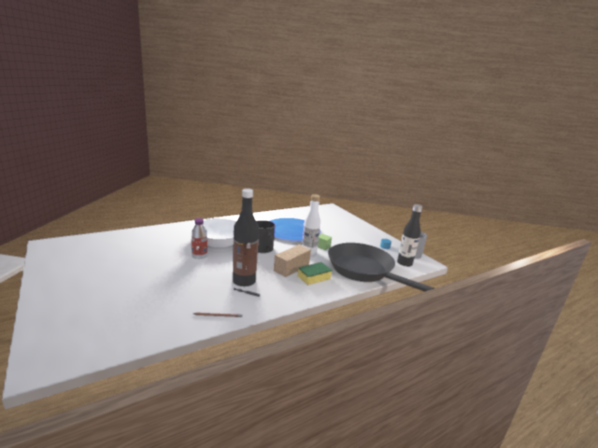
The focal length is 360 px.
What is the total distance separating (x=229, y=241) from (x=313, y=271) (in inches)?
13.19

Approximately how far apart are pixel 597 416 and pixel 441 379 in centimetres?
152.3

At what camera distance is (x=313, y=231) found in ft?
4.238

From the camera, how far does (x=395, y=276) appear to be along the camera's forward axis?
3.790 feet

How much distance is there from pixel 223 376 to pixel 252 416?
103 millimetres

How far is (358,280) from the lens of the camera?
47.12 inches

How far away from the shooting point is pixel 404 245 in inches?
51.62

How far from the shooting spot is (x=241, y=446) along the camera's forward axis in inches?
20.10

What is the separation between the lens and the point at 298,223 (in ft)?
5.267

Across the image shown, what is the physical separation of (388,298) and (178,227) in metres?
1.565

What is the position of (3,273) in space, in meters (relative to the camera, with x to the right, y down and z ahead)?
(-1.266, 0.210, 1.531)

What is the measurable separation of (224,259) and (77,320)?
1.566 ft

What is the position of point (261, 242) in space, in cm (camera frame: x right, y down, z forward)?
(-13.8, 6.7, 130.8)

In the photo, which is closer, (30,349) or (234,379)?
(234,379)

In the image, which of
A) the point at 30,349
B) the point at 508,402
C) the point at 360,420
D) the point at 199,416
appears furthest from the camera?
the point at 508,402

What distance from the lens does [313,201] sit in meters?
1.264

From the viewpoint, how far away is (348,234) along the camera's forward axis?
155.9 cm

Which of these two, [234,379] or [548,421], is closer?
[234,379]

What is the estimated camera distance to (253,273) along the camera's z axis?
3.636ft

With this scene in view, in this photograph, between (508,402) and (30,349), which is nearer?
(30,349)

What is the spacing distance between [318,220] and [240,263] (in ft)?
1.134

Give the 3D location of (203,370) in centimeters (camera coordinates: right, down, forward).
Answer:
(-11.7, 17.9, 43.7)

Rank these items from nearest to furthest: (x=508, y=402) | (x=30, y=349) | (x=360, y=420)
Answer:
(x=360, y=420) < (x=30, y=349) < (x=508, y=402)
